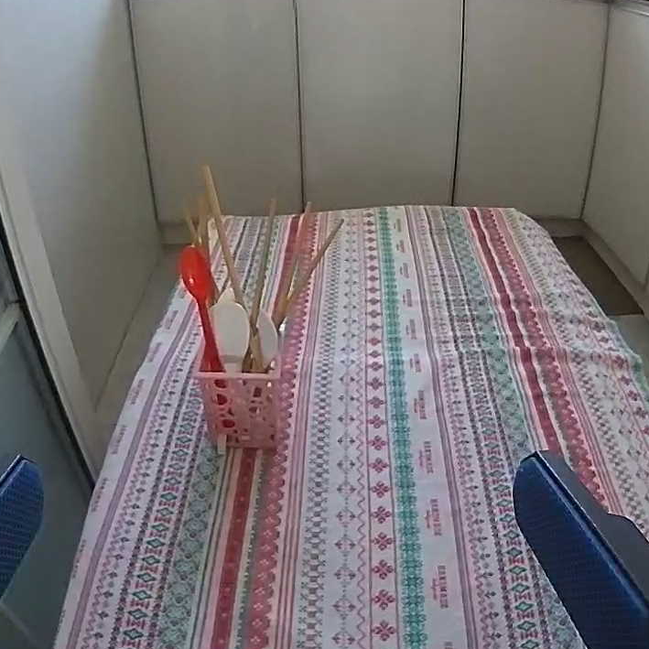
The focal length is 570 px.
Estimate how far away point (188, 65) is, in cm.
129.1
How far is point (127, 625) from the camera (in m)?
0.380
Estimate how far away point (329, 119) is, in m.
1.352
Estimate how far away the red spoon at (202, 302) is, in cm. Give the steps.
Real size ≈ 12.1 cm
Edges: (189, 246), (219, 371)
Apparent size = √((219 − 189)² + (371 − 246)²) = 129 px
Depth = focal length × real size ÷ apparent size = 570 × 12.1 ÷ 129 = 53.5 cm
